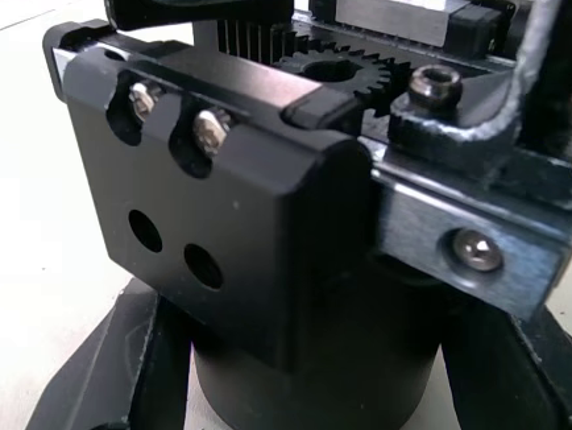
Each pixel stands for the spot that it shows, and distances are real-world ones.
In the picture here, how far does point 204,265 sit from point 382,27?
0.044m

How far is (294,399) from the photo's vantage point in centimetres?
7.6

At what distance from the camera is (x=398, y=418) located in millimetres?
95

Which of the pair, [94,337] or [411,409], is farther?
[411,409]

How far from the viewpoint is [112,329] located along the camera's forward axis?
67 millimetres

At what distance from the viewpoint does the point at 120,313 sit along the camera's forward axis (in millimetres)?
70

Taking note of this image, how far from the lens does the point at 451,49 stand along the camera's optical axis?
0.237 ft

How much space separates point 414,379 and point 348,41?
5.3 centimetres

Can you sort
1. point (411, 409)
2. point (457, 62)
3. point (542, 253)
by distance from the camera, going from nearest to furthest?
point (542, 253) < point (457, 62) < point (411, 409)

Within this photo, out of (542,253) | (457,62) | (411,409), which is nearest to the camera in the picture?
(542,253)

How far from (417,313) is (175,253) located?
0.110 ft

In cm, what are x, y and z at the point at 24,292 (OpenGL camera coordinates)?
(-6.3, -1.9, -12.3)

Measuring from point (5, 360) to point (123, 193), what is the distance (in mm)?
69

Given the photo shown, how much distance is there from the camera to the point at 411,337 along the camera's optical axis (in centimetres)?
7.4

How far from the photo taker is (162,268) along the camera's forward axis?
65 millimetres

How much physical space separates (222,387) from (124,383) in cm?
2.6

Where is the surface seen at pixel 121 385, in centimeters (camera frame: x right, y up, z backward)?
(-1.9, -2.0, -5.9)

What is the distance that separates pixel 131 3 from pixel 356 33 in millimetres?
32

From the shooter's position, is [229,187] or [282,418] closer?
[229,187]

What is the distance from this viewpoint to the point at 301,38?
0.078 meters

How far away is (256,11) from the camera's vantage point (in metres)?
0.077

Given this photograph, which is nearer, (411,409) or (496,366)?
(496,366)

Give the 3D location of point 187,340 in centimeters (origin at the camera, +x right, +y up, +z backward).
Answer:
(-1.5, -2.0, -8.1)
